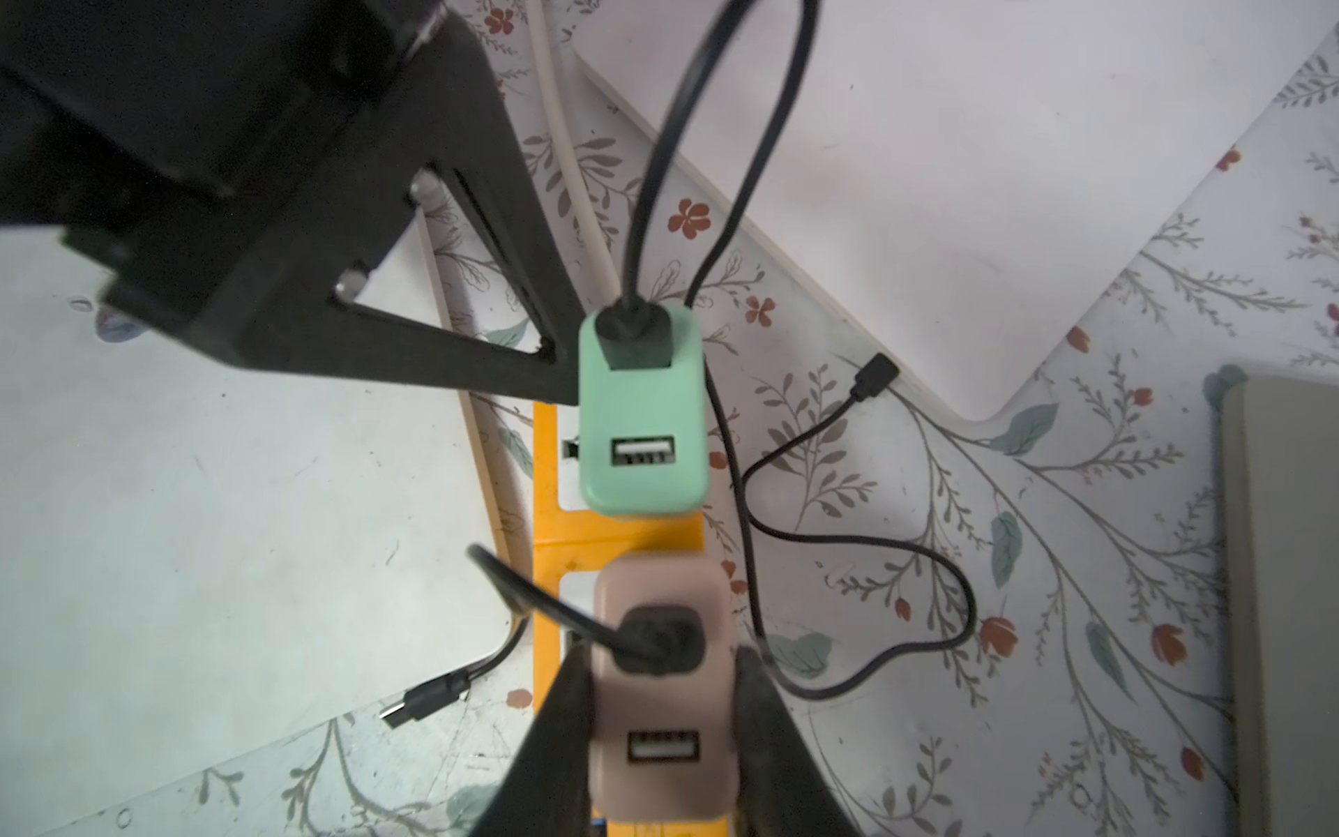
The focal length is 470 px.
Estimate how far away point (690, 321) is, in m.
0.091
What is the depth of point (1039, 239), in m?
0.167
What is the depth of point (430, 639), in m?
0.144
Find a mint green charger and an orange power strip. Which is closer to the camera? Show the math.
Mint green charger: pixel (644, 408), depth ~ 8.9 cm
Orange power strip: pixel (579, 538), depth ~ 12.0 cm
Depths: 8.9 < 12.0
Answer: mint green charger
